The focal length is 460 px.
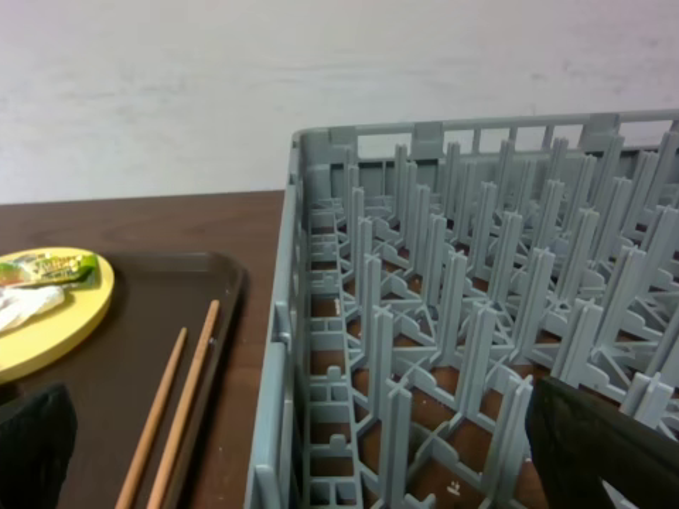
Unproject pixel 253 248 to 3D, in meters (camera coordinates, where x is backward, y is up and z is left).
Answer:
(-0.481, 0.007, 0.091)

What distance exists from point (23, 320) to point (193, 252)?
0.166 metres

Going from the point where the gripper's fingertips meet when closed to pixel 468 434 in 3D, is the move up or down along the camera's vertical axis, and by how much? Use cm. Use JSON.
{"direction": "down", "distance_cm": 7.2}

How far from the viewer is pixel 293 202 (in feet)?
1.157

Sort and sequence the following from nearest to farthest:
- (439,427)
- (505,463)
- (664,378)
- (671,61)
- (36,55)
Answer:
(505,463), (439,427), (664,378), (36,55), (671,61)

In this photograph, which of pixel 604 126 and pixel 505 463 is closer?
pixel 505 463

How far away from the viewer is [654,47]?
21.94 inches

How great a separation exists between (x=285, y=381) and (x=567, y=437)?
13.3 cm

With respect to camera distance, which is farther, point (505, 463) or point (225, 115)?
point (225, 115)

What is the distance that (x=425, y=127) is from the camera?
1.695 feet

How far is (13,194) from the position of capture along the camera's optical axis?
23.09 inches

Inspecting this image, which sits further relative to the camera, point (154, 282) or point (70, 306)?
point (154, 282)

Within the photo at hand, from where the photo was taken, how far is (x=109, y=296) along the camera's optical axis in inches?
15.10

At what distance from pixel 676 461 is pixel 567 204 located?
0.472m

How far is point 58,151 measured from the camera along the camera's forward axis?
1.844ft

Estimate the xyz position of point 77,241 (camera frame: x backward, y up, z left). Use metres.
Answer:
(-0.500, 0.016, 0.303)

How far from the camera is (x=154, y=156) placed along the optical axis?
1.887ft

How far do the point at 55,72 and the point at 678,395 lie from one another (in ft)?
2.179

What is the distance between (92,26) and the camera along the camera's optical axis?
1.620 feet

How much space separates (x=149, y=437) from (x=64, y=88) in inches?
18.06

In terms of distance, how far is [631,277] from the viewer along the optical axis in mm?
304

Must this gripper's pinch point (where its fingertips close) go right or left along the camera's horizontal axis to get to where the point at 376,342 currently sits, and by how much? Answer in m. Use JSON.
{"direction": "right", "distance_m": 0.030}

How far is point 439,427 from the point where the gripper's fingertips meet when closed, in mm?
192

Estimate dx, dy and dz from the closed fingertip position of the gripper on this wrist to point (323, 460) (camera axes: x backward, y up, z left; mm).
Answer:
(-163, -81, -1)

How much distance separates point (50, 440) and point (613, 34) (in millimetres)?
653

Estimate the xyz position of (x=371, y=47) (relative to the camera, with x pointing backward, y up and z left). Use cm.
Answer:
(-53.2, 23.8, -3.6)

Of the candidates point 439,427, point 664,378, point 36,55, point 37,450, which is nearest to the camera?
point 37,450
